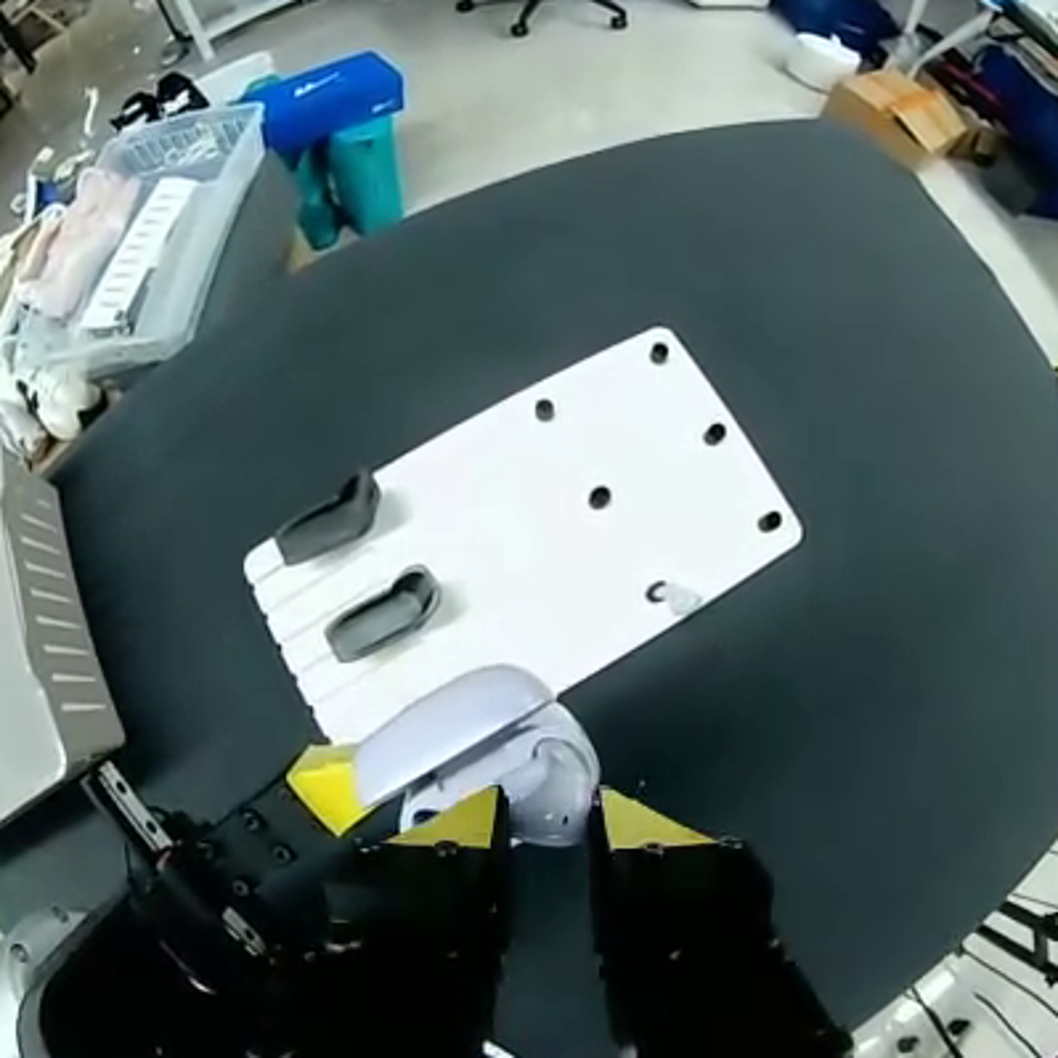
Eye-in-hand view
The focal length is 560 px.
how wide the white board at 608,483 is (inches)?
Just about 6.2 inches.
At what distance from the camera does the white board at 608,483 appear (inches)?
Somewhere near 12.2 inches.
